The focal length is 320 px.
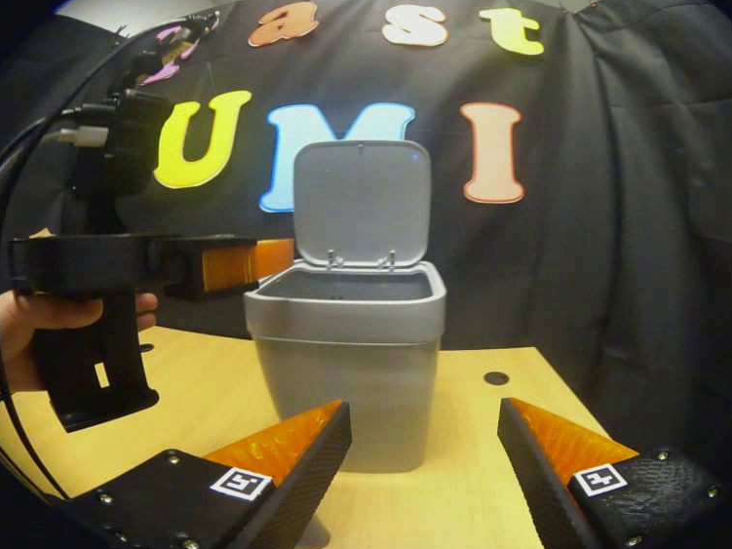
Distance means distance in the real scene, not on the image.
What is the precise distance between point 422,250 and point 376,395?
26.2 cm

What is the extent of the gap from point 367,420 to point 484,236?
589 mm

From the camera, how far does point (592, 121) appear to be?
0.620 metres

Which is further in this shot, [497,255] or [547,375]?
[497,255]

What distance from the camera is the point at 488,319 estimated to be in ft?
2.501

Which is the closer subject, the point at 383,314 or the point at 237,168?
the point at 383,314

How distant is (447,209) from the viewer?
714 mm

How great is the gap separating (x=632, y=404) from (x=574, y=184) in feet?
2.488

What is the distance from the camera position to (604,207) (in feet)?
2.160

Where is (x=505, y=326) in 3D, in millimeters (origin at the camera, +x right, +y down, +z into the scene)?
(368, 160, 764)

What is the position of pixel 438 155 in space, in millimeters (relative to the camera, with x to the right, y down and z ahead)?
(163, -327, 688)

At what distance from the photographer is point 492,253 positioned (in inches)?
28.84

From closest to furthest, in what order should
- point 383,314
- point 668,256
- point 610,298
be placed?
point 383,314 → point 668,256 → point 610,298

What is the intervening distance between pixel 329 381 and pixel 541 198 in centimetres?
73.0

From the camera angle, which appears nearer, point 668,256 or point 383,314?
point 383,314

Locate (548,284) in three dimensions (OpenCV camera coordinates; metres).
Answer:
(0.485, 0.031, 0.733)

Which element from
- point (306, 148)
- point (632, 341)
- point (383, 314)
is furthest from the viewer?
point (632, 341)

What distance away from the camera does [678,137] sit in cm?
40.1

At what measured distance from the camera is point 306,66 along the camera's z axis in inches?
25.95

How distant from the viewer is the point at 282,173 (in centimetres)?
70.3

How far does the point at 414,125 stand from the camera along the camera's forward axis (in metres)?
0.675

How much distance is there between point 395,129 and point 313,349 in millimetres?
625
